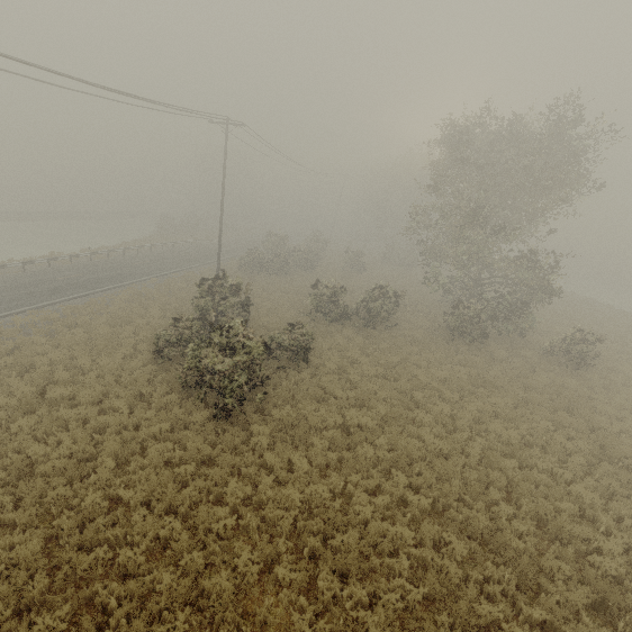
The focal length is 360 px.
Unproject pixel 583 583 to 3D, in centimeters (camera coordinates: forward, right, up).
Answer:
(848, 616, -619)

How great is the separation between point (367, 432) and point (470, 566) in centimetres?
490

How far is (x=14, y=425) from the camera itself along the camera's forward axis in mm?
10079

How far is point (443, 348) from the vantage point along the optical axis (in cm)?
2127

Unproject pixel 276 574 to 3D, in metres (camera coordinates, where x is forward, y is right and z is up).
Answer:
(7.42, -0.85, -5.42)

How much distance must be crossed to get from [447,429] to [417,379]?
9.33 feet

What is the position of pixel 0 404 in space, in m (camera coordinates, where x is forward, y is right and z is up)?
(11.02, -10.09, -2.83)

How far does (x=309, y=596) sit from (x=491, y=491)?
621 centimetres

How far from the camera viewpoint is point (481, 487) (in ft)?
33.3

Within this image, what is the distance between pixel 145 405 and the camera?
1253 centimetres

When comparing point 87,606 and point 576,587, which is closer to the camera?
point 87,606

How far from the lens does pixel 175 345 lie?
49.5 ft

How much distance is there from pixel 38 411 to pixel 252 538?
27.8ft

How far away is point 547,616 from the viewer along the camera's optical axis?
729cm

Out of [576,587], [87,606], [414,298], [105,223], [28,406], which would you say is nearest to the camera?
[87,606]

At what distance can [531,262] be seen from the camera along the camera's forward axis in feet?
73.8

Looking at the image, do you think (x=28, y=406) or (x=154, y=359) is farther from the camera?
(x=154, y=359)

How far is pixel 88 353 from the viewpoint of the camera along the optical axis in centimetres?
1538

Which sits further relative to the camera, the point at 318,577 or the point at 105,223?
the point at 105,223

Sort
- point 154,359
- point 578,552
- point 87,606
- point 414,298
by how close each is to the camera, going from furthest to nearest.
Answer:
point 414,298 > point 154,359 > point 578,552 > point 87,606

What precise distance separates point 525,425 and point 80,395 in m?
16.3
